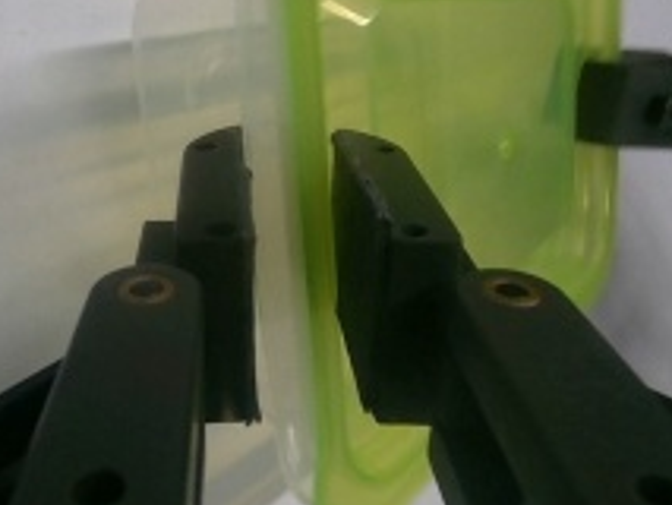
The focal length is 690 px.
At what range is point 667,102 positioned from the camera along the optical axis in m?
0.190

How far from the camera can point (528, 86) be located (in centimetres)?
19.8

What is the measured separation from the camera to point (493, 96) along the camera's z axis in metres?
0.195

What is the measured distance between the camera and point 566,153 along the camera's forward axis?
21.3 centimetres

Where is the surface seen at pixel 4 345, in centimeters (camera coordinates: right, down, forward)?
(-6.2, 1.8, 12.3)

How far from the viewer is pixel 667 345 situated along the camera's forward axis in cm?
37.3

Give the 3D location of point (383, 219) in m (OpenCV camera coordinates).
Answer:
(0.006, -0.004, 0.088)

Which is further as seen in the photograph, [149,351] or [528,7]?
[528,7]

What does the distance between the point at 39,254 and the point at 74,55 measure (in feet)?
0.143

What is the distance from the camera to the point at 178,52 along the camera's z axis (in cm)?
14.0

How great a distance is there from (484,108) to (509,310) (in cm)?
12.8

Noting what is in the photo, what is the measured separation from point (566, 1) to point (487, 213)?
62 millimetres

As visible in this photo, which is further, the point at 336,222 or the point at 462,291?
the point at 336,222

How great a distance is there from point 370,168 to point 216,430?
8.5cm

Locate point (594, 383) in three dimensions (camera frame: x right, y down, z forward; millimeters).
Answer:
(23, 12, 68)

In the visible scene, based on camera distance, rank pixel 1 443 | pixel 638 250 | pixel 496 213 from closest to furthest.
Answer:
1. pixel 1 443
2. pixel 496 213
3. pixel 638 250

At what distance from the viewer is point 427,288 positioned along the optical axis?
0.086 m

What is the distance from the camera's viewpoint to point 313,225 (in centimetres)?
10.3

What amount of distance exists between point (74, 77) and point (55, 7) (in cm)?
1.5

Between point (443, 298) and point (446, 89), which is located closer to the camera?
point (443, 298)

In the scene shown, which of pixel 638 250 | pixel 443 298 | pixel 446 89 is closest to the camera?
pixel 443 298

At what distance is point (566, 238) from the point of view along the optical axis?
0.228 metres
